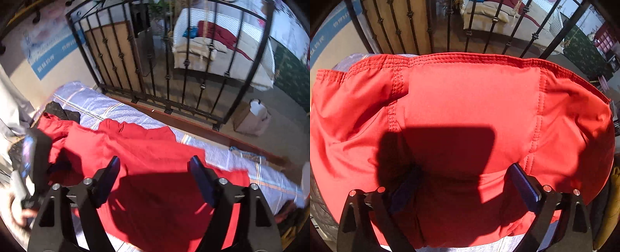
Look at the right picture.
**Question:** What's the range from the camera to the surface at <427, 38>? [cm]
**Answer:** ~62.8 centimetres.

